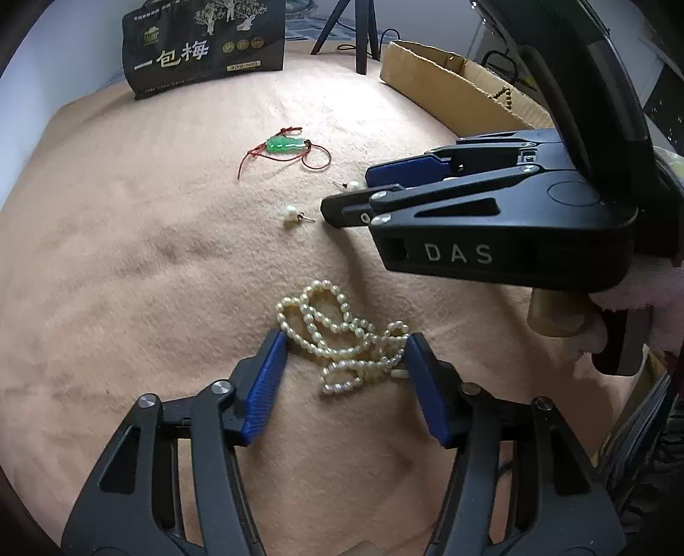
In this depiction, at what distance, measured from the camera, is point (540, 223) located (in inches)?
1.83

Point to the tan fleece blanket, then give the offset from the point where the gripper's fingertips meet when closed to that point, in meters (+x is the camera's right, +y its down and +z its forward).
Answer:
(150, 257), offset (-0.112, -0.042, -0.007)

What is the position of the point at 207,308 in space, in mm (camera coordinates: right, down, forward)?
(-67, 19, 116)

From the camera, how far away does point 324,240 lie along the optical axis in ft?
0.472

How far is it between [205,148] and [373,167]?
135 mm

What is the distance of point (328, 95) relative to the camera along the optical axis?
243mm

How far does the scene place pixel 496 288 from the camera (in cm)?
14.5

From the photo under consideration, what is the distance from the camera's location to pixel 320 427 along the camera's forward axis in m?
0.098

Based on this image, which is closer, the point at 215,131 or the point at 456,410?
the point at 456,410

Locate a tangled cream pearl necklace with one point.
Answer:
(342,338)

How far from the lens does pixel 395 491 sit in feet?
0.279

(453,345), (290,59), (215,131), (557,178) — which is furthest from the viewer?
(290,59)

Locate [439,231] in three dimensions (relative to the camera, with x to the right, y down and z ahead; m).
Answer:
(0.025, -0.010, 0.065)

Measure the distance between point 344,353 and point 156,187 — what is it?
0.170 m

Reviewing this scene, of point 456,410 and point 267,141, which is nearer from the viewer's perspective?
point 456,410

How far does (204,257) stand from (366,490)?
0.142 meters

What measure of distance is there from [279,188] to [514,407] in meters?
0.167

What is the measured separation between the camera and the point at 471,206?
0.067m

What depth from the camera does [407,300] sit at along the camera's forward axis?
5.24 inches
